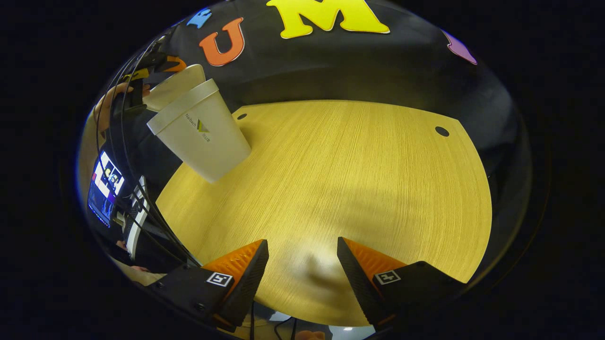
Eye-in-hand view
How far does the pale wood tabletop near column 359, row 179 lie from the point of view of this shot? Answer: Around 30.5 cm.
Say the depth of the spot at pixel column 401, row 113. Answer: Around 41.4 cm.
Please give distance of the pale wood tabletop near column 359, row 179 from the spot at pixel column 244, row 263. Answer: Around 27.7 cm.
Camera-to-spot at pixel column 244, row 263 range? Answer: Around 9.4 cm.
